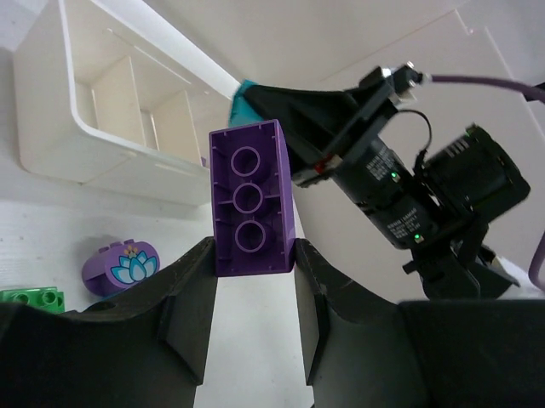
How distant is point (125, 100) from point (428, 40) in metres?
0.754

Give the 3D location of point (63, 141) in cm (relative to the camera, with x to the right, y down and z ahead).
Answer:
(-15.6, -5.0, 24.3)

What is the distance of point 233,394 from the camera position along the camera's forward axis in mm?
404

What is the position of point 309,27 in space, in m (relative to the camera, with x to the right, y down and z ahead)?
(0.075, -0.389, 0.710)

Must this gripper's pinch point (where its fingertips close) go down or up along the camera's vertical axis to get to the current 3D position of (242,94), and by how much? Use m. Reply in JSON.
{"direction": "up", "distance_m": 0.106}

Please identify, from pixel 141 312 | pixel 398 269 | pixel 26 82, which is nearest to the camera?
pixel 141 312

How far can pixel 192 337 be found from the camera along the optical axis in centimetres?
9.3

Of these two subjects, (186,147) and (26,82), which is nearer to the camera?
(26,82)

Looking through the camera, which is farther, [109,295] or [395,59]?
[395,59]

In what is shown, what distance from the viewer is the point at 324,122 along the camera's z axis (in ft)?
0.897

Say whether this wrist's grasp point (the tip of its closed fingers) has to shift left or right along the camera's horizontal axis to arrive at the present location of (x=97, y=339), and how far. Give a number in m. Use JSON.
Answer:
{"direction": "left", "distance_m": 0.019}

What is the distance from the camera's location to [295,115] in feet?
0.885

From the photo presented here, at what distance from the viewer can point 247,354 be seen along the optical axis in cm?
45.7

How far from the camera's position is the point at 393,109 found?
11.17 inches

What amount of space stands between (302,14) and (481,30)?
1.374 ft

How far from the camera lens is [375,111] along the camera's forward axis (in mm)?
281

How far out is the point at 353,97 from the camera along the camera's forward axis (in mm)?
276

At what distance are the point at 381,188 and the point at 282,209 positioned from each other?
182mm

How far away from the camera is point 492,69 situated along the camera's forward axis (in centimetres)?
72.4

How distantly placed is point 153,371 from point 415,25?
92.5 cm

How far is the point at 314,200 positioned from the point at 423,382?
84.5 centimetres

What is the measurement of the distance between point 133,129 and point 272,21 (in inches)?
18.85

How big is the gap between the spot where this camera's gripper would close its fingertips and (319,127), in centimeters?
15.0

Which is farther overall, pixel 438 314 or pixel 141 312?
pixel 141 312

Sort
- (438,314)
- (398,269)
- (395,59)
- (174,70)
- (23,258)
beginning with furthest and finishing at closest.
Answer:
1. (395,59)
2. (398,269)
3. (174,70)
4. (23,258)
5. (438,314)

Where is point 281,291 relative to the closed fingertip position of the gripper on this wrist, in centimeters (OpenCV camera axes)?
(1.9, 13.5, 46.3)

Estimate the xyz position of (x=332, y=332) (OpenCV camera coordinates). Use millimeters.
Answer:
(11, 24, 64)
